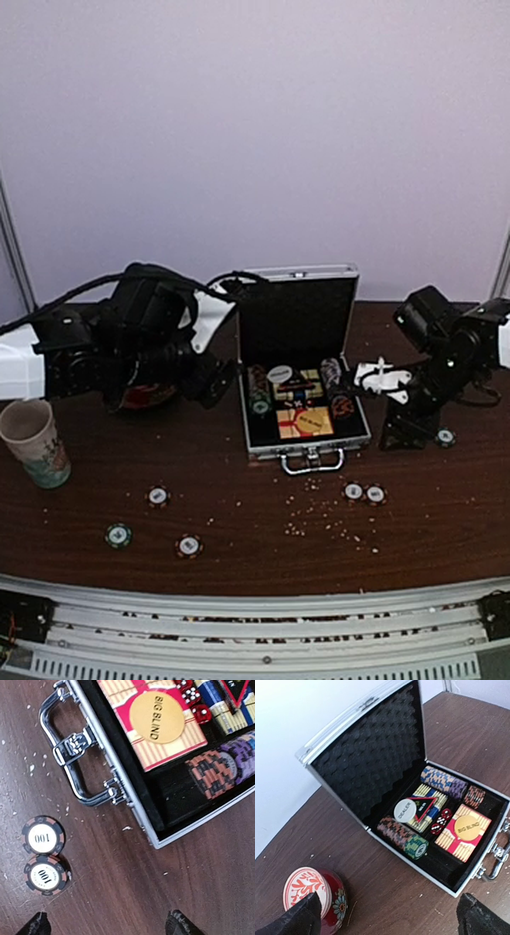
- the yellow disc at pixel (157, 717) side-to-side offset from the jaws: right by 4.1 cm
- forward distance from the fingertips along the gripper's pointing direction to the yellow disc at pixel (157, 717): 11.1 cm
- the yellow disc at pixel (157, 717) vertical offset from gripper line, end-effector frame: up by 9.5 cm
